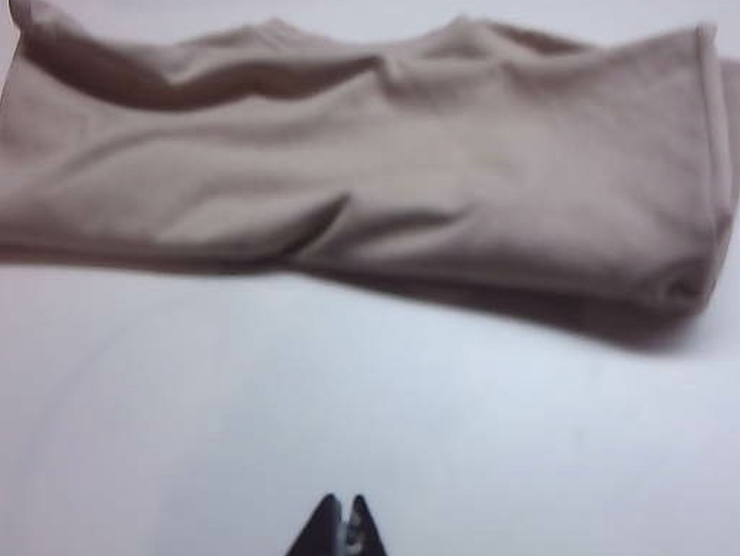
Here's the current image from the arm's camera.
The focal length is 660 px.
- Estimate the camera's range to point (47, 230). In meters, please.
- Roughly 0.420 m from the viewpoint.
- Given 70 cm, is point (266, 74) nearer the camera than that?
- yes
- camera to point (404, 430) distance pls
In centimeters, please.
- Somewhere near 29.8 cm.
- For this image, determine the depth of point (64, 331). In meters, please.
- 0.389 m or so.
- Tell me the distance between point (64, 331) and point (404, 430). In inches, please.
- approx 8.4 in
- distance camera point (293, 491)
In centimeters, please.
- Roughly 29.2 cm from the viewpoint.
